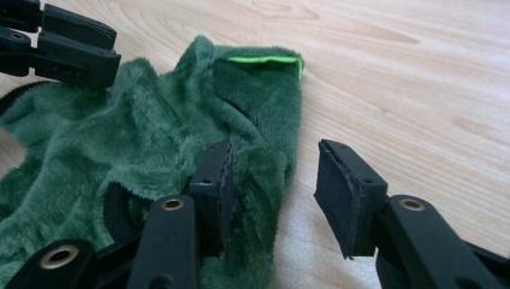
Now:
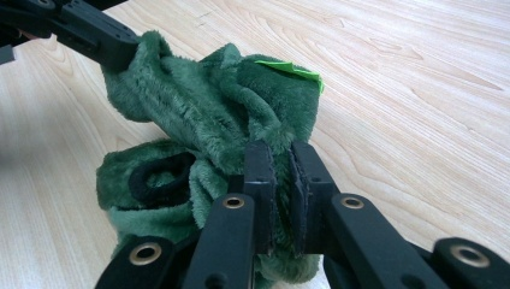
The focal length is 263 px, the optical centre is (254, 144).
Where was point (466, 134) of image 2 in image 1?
[380, 121]
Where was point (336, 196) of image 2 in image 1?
on the gripper
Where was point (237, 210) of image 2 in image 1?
on the gripper
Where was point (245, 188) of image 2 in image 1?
on the gripper
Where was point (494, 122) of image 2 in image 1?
[414, 93]
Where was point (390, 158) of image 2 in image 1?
hidden
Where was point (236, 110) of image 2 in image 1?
moved
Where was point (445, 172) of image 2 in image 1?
hidden
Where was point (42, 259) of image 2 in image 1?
out of view
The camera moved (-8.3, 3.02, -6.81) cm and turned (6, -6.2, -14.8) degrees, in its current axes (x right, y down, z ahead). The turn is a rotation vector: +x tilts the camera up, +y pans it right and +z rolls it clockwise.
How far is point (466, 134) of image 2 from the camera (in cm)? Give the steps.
Same point in image 1: (380, 121)
Lens distortion: small
Corrected for the turn = (380, 121) rotated by (-6, 6.2, 14.8) degrees = (415, 187)
Disparity in y = 187 - 134 = 53 px
Pixels from centre = 187 - 144 = 43 px
Depth = (focal length × move down - pixels from centre × move ahead) / disparity = (263 × 3.02 - 43 × (-6.81)) / 53 = (794.26 - (-292.83)) / 53 = 1087.09 / 53 = 20.5 cm
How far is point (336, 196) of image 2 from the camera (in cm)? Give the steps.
Same point in image 1: it moves with the camera, so can't triangulate
Depth ≈ 7.2 cm
